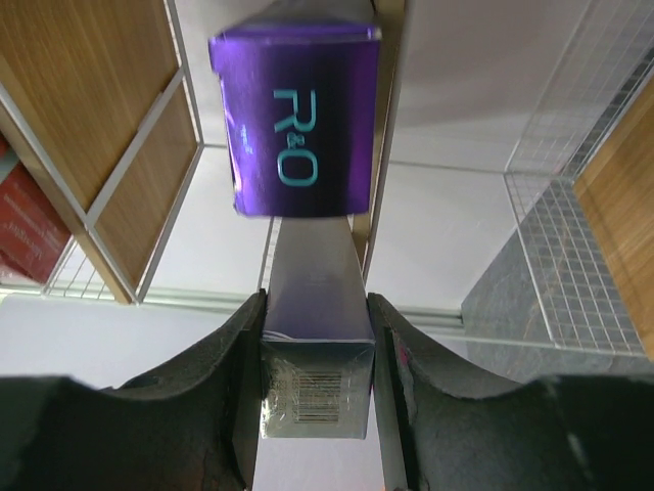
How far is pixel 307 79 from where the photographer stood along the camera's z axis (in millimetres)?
91

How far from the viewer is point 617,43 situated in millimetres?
332

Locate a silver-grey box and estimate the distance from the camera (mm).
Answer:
(315, 339), 115 mm

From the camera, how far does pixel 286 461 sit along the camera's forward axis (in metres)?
0.681

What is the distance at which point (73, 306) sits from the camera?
2.686ft

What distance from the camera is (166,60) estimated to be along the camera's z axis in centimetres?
32.4

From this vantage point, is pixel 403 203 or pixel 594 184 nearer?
pixel 594 184

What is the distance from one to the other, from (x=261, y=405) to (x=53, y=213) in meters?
0.185

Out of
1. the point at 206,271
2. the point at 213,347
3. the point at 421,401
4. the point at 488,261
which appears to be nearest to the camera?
the point at 421,401

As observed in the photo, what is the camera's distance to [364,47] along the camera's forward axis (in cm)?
8.8

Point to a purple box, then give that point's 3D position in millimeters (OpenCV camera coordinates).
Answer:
[297,123], at (-7, -30, 97)

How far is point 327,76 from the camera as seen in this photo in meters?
0.091

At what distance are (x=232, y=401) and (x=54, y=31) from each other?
0.710 ft

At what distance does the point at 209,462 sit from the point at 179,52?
0.361 metres

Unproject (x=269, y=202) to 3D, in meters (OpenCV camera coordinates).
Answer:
(-0.016, -0.012, 0.111)

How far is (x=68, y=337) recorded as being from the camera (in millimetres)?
784

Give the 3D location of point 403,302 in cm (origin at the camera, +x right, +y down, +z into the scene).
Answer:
(15.5, 11.1, 79.3)

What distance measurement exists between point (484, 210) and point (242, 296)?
49.3 cm

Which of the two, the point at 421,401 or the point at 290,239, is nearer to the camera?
the point at 421,401
